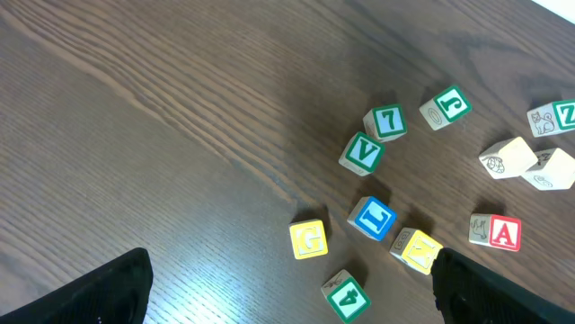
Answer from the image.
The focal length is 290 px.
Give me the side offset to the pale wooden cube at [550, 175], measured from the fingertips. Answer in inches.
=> Probably 9.9 in to the right.
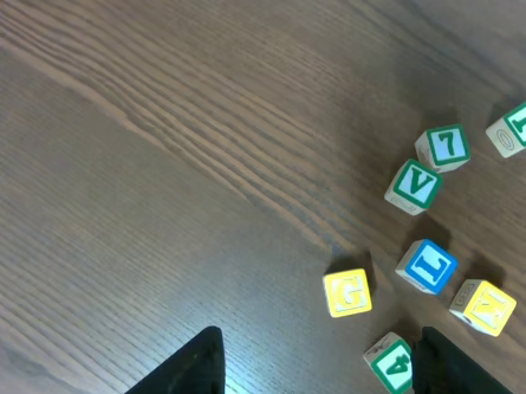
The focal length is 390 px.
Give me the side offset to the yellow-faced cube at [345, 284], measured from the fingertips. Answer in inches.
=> Probably 0.8 in to the right.
